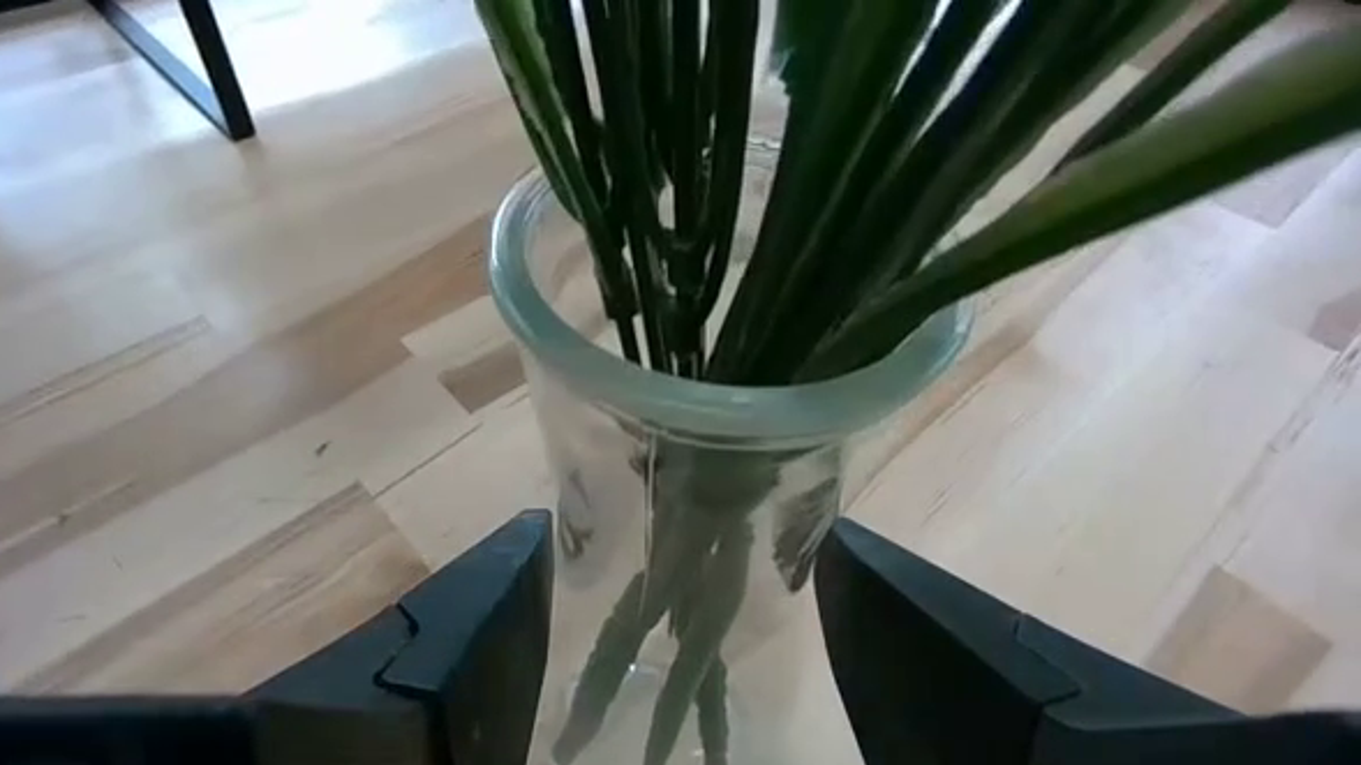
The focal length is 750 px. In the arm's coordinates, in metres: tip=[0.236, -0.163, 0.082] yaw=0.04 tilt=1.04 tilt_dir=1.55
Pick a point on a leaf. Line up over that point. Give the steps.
Leaf: pixel (1230, 135)
Going straight down, the gripper lands at: (695, 552)
Gap right in the image ≈ 0.022 m
Gap up in the image ≈ -0.011 m (as if seen from straight overhead; perspective puts the point's pixel above the landing spot)
Image right, in the arm's axes = (cos(yaw), sin(yaw)) = (cos(0.04), sin(0.04)) = (0.999, 0.040)
Image up, in the arm's axes = (-sin(yaw), cos(yaw)) = (-0.040, 0.999)
Move = gap right × image right + gap up × image up = 0.022 × (0.999, 0.040) + (-0.011) × (-0.040, 0.999) = (0.022, -0.010) m
New position = tip + move = (0.236, -0.163) + (0.022, -0.010) = (0.258, -0.173) m
Distance to move = √(0.022² + (-0.010)²) = 0.024 m
Lined up already (within 0.02 m)? 0.024 ≥ 0.02, so no
